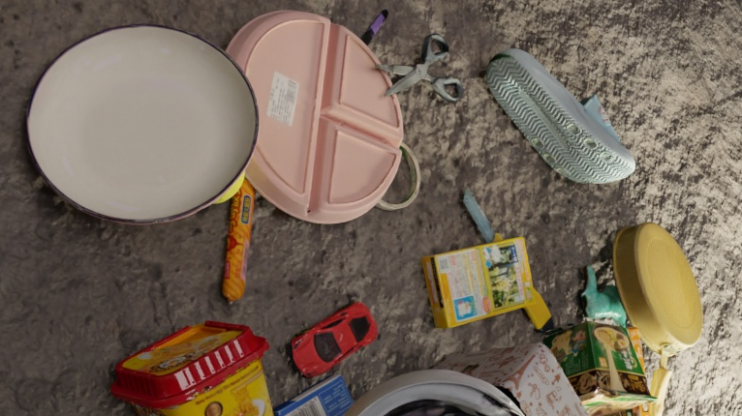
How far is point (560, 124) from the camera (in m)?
1.142
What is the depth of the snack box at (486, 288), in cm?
106.7
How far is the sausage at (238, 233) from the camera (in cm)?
87.5
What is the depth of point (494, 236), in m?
1.118
